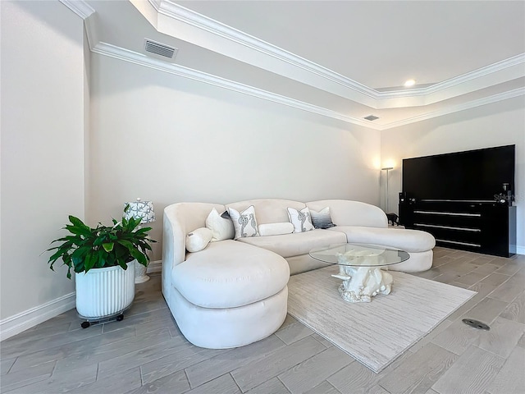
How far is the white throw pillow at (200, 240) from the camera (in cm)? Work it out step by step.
Edges: (185, 239), (212, 239)
Actual size ~ 24.3 cm
Apparent size = 212 - 185 = 27 px
Focal length ~ 230 px
Distance from the camera = focal length * actual size / apparent size = 230 * 24.3 / 27 = 207.0 cm
